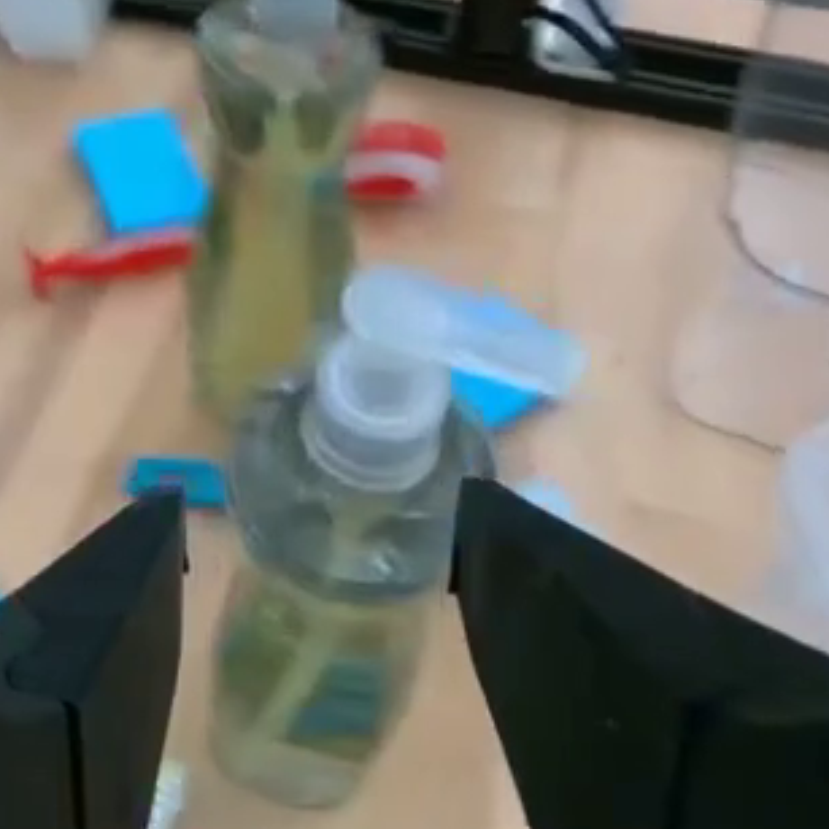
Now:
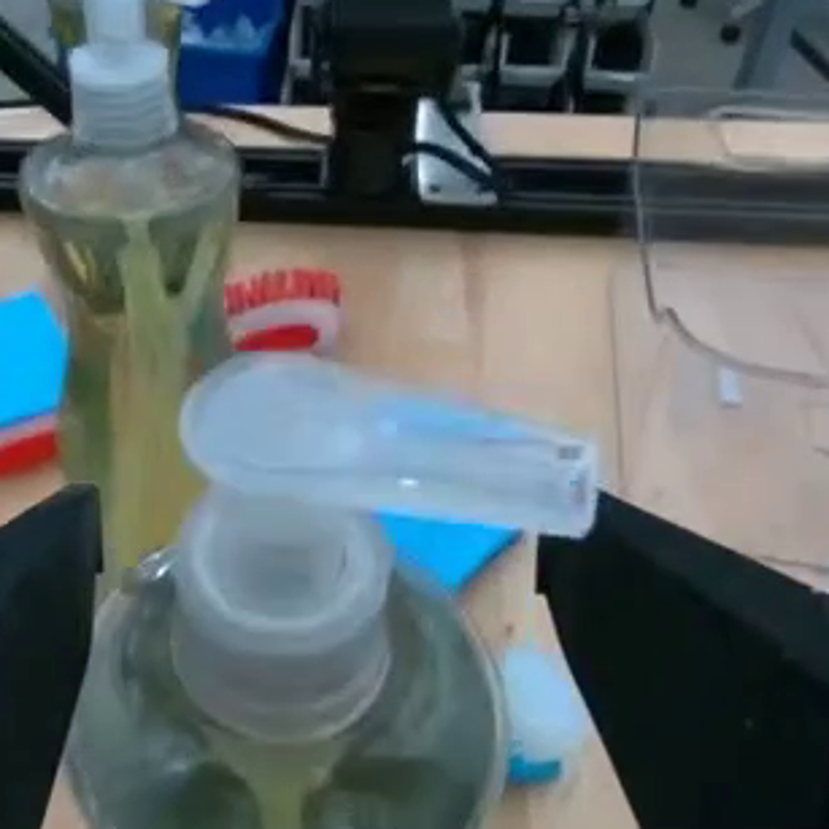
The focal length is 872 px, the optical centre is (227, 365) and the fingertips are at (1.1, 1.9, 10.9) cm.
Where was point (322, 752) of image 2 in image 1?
[383, 502]
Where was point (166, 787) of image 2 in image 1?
[288, 512]
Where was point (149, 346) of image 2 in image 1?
[279, 189]
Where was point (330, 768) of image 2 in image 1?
[384, 515]
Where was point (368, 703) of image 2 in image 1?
[418, 479]
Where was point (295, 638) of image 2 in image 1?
[383, 429]
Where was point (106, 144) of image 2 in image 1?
[276, 28]
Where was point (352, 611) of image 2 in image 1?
[421, 421]
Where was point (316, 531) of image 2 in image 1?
[410, 366]
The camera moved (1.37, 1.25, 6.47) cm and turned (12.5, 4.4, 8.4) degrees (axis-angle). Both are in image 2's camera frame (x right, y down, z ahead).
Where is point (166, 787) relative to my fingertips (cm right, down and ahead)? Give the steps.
In image 1: (288, 512)
Lens distortion: small
With the camera's turn undone = (288, 512) rotated by (-12.5, -4.4, -8.4) degrees = (259, 711)
Disparity in x = 259 - 166 = 93 px
Pixels from centre = 259 - 227 = 32 px
Depth = (focal length * move right - pixels from centre * move ahead) / disparity = (872 * 1.37 - 32 * 6.47) / 93 = (1194.64 - 207.04) / 93 = 987.6 / 93 = 10.6 cm
Right of the camera = (x - centre x) * depth / focal length = (166 - 227) * 10.6 / 872 = -0.7 cm
Down from the camera = (y - centre y) * depth / focal length = (787 - 365) * 10.6 / 872 = 5.1 cm
Offset = (right, down, depth) - fingertips = (-0.7, 5.1, 10.6) - (1.1, 1.9, 10.9) = (-1.8, 3.2, -0.3) cm
Would closing now pinch that exact spot? no
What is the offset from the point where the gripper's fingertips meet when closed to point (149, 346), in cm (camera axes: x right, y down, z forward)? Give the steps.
In image 1: (279, 189)
Lens distortion: small
With the camera's turn undone = (279, 189) rotated by (-12.5, -4.4, -8.4) degrees = (200, 380)
Disparity in x = 200 - 149 = 51 px
Pixels from centre = 200 - 227 = -27 px
Depth = (focal length * move right - pixels from centre * move ahead) / disparity = (872 * 1.37 - (-27) * 6.47) / 51 = (1194.64 - (-174.69)) / 51 = 1369.33 / 51 = 26.8 cm
Right of the camera = (x - centre x) * depth / focal length = (149 - 227) * 26.8 / 872 = -2.4 cm
Down from the camera = (y - centre y) * depth / focal length = (346 - 365) * 26.8 / 872 = -0.6 cm
Offset = (right, down, depth) - fingertips = (-2.4, -0.6, 26.8) - (1.1, 1.9, 10.9) = (-3.5, -2.5, 15.9) cm
Would closing now pinch that exact spot? no
